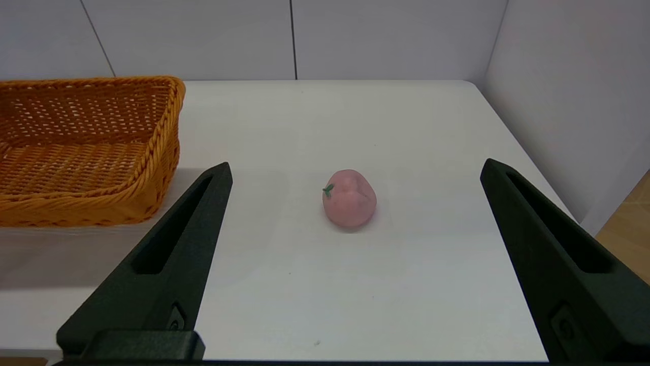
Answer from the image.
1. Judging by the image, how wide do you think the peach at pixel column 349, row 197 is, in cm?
7.8 cm
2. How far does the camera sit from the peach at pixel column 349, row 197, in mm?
440 mm
